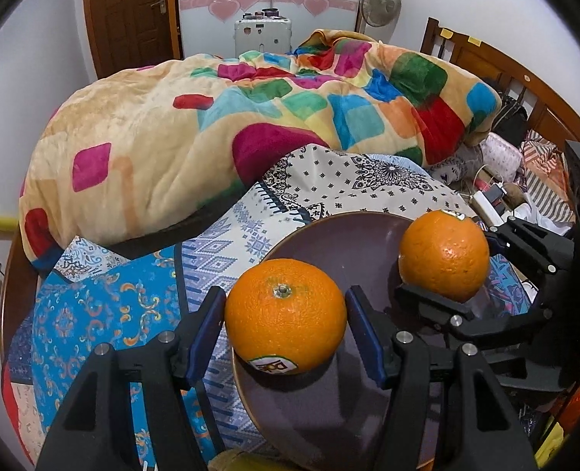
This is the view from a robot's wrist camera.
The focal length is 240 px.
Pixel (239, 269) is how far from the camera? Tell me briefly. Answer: From the viewpoint of this photo, pixel (239, 269) is 6.9in away.
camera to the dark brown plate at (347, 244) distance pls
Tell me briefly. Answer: The distance between the lens and the dark brown plate at (347, 244) is 7.0in.
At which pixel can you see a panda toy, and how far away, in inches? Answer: This image doesn't seem to have a panda toy in it.
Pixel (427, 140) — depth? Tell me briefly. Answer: Pixel (427, 140) is at a depth of 16.8in.
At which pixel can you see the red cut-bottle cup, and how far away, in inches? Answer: I'd need a view that shows the red cut-bottle cup, and this one doesn't.
